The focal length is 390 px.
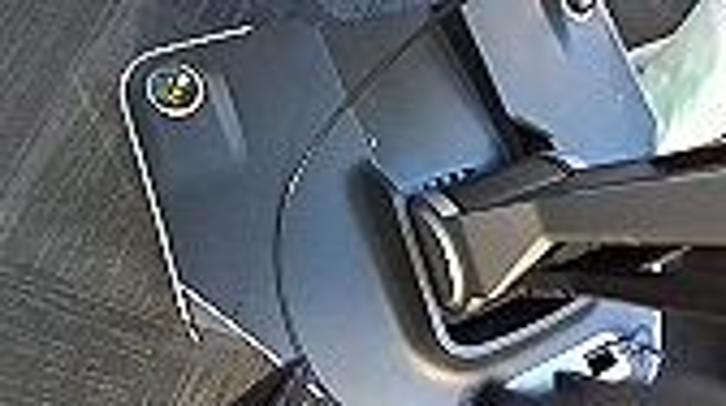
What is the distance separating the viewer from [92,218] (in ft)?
2.022

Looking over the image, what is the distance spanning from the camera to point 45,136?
605 millimetres

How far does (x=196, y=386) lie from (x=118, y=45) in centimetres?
58.2

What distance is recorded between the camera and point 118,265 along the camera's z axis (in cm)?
62.4

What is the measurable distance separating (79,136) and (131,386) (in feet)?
1.349

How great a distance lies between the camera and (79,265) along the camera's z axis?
1.995 feet

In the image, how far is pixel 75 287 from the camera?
605mm

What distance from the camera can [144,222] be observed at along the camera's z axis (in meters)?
0.637

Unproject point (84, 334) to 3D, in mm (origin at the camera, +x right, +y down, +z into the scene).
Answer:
(-430, 190, 604)

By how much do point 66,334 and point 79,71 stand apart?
1.376ft

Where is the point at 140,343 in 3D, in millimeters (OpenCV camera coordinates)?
(-353, 211, 626)

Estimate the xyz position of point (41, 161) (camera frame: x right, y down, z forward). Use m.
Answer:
(-0.495, -0.081, 0.601)

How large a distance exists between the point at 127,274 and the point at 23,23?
0.423 m

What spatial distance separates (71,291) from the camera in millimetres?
603

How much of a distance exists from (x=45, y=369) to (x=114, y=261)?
0.608ft

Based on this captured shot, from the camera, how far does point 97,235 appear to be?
617mm

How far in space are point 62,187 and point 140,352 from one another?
28.9 cm

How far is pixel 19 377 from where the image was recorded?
0.578 meters
